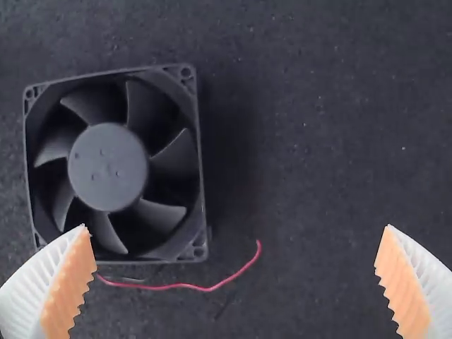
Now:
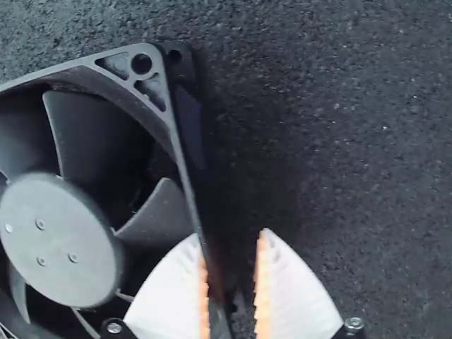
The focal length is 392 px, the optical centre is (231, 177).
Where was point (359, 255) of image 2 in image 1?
[298, 203]
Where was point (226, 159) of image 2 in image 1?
[217, 145]
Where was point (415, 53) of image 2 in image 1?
[320, 82]
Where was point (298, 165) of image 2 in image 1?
[257, 147]
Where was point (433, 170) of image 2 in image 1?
[338, 148]
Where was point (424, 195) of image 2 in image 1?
[334, 163]
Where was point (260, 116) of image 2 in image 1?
[235, 121]
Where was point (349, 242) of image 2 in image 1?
[291, 194]
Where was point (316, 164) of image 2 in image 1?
[267, 146]
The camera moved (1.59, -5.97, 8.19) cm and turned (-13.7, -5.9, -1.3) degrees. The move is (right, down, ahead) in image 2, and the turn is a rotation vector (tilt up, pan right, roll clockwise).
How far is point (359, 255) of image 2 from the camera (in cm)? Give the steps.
Match in image 1: (298, 203)
Lens distortion: too large to triangulate
Depth ≈ 11.8 cm
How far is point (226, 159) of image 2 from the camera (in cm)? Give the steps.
Match in image 1: (217, 145)
Lens distortion: small
Without the rotation = (217, 145) rotated by (13.7, 5.9, 1.3) degrees = (260, 47)
Parallax in y = 47 - 159 = -112 px
Pixels from centre = 47 - 177 = -130 px
Depth = (focal length * move down - pixels from centre * move ahead) / parallax = (392 * (-5.97) - (-130) * 8.19) / (-112) = (-2340.24 - (-1064.7)) / (-112) = -1275.54 / (-112) = 11.4 cm
